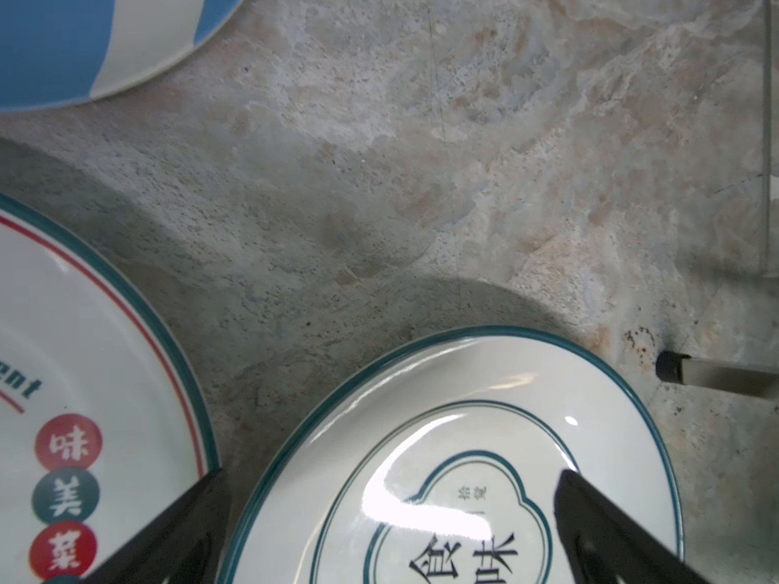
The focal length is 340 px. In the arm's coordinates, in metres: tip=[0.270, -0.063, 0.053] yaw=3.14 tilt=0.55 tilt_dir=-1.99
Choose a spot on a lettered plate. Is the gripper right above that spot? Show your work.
Lettered plate: at (407, 488)
Going straight down, the gripper lands at: (367, 438)
Offset right in the picture ~ 0.019 m
Offset up in the picture ~ -0.025 m
Picture right, in the arm's axes = (cos(yaw), sin(yaw)) = (cos(3.14), sin(3.14)) = (-1.000, 0.002)
Picture up, in the arm's axes = (-sin(yaw), cos(yaw)) = (-0.002, -1.000)
Move = offset right * picture right + offset up * picture up = 0.019 * (-1.000, 0.002) + (-0.025) * (-0.002, -1.000) = (-0.019, 0.025) m
New position = tip + move = (0.270, -0.063) + (-0.019, 0.025) = (0.251, -0.038) m
Length of the move = sqrt((-0.019)**2 + 0.025**2) = 0.031 m
Lined up (within 0.02 m)? 0.031 >= 0.02, so no
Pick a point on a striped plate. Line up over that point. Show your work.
Striped plate: at (18, 45)
Going straight down, the gripper lands at: (367, 438)
Offset right in the picture ~ -0.112 m
Offset up in the picture ~ 0.126 m
Picture right, in the arm's axes = (cos(yaw), sin(yaw)) = (cos(3.14), sin(3.14)) = (-1.000, 0.002)
Picture up, in the arm's axes = (-sin(yaw), cos(yaw)) = (-0.002, -1.000)
Move = offset right * picture right + offset up * picture up = -0.112 * (-1.000, 0.002) + 0.126 * (-0.002, -1.000) = (0.112, -0.126) m
New position = tip + move = (0.270, -0.063) + (0.112, -0.126) = (0.382, -0.189) m
Length of the move = sqrt(0.112**2 + (-0.126)**2) = 0.169 m
Already lined up (within 0.02 m)? 0.169 >= 0.02, so no
